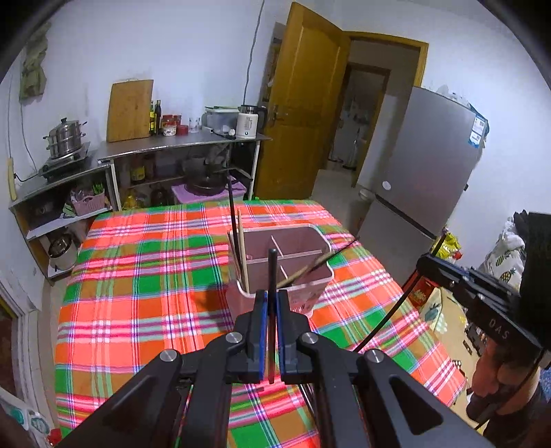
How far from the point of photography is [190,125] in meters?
1.386

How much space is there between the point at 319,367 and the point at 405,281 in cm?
146.0

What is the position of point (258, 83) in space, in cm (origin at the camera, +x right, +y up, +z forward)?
(-12.8, 140.3, 151.1)

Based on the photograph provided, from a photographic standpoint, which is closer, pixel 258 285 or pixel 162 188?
pixel 258 285

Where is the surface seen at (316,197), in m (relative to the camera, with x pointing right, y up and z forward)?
(0.524, 0.520, 2.480)

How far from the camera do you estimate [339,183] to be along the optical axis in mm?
3065

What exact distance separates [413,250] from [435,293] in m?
0.305

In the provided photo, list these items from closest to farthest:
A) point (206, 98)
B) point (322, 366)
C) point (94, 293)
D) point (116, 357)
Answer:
point (322, 366) < point (116, 357) < point (94, 293) < point (206, 98)

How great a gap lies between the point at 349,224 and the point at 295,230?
1942 mm

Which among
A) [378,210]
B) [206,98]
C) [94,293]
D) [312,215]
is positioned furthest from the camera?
[206,98]

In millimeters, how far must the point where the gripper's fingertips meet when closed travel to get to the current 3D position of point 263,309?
29

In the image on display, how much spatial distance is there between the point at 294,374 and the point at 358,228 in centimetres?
223.3

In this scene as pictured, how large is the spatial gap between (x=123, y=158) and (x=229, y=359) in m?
1.573

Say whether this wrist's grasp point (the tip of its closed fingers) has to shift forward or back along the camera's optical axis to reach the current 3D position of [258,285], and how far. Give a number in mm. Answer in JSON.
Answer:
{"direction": "forward", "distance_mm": 189}

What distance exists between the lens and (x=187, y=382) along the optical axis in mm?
61

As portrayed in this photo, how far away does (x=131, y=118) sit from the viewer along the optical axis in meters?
1.033

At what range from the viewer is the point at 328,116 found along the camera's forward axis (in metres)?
1.810

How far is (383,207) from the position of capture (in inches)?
47.00

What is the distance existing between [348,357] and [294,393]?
0.263m

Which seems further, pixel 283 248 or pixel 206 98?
pixel 206 98

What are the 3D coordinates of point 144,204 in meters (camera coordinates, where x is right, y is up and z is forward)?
(-1.014, 0.285, 1.438)

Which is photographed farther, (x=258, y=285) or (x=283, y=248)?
(x=283, y=248)

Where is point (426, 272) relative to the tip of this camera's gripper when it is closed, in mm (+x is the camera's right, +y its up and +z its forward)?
(136, 7, 19)

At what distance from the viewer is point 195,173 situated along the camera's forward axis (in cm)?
149.9

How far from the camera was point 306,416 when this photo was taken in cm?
22.7

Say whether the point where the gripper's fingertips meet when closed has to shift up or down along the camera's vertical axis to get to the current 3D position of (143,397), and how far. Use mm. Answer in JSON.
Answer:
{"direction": "down", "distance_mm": 17}

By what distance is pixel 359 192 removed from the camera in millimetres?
2937
